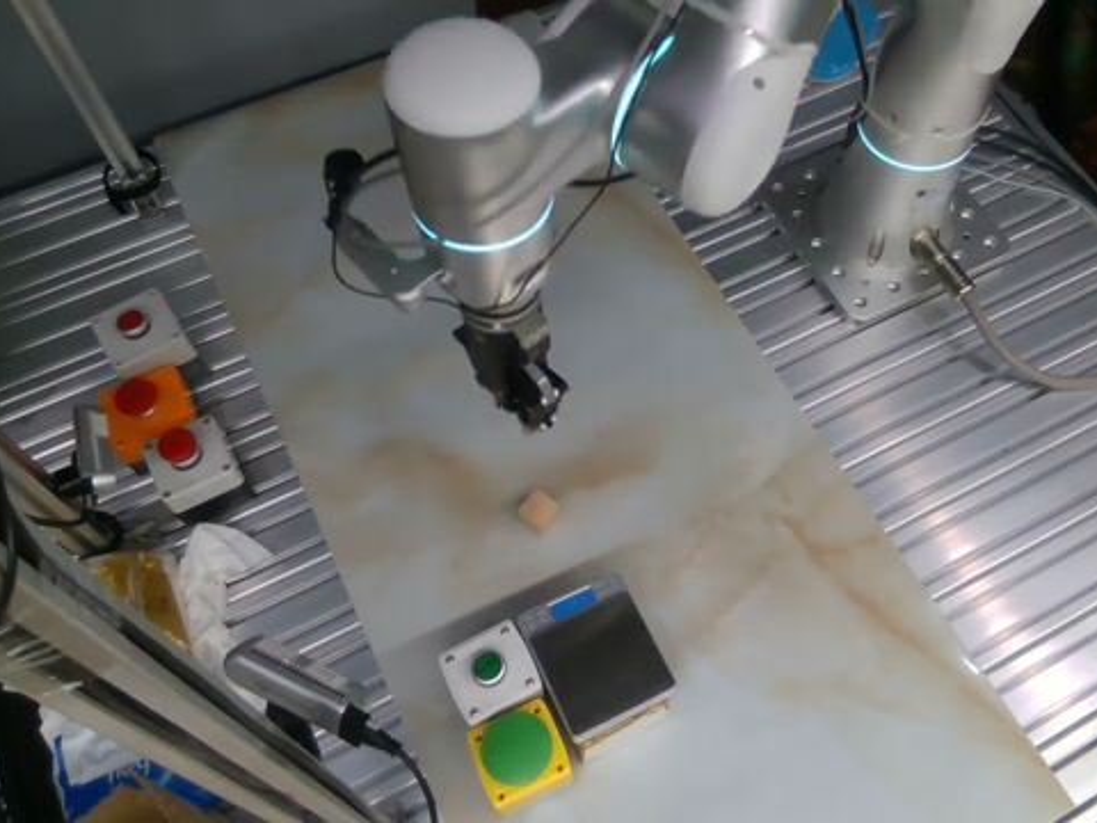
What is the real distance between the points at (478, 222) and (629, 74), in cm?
13.7
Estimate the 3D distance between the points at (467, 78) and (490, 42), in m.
0.03
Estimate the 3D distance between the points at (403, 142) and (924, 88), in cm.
55.1
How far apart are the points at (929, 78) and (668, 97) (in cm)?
41.8
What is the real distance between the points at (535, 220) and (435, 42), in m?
0.16
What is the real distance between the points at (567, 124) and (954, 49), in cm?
44.7
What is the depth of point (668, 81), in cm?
66.5
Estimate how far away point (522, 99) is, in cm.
62.7
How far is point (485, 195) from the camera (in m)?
0.68
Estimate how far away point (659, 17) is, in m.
0.70
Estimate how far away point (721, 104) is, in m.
0.65
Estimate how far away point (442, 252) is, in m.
0.74
